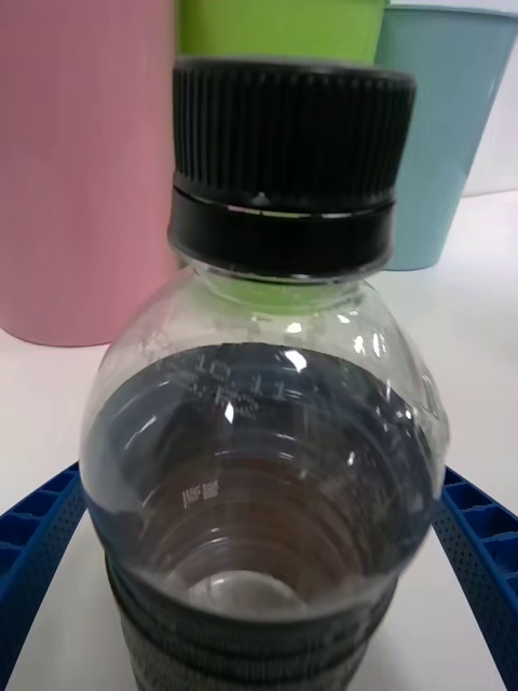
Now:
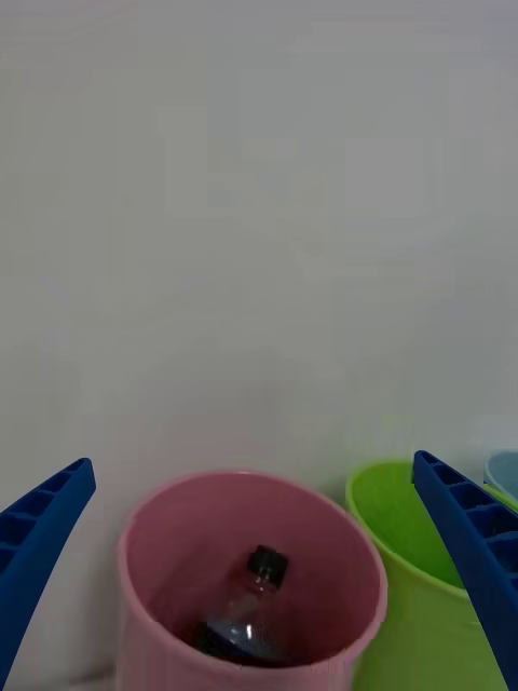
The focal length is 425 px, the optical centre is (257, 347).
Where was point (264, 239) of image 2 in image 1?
out of view
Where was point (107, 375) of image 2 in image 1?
out of view
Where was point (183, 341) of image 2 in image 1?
out of view
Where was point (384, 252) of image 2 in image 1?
out of view
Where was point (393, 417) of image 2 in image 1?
out of view
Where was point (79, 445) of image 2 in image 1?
out of view
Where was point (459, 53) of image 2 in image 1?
out of view
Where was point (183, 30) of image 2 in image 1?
out of view
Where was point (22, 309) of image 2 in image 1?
out of view
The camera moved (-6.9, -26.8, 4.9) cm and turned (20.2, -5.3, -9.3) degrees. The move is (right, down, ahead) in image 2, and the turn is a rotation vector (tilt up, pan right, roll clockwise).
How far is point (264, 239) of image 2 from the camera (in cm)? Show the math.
Same point in image 1: out of view, so can't triangulate
Depth ≈ 30.7 cm
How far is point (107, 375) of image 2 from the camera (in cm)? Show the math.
Same point in image 1: out of view, so can't triangulate
Depth ≈ 29.7 cm
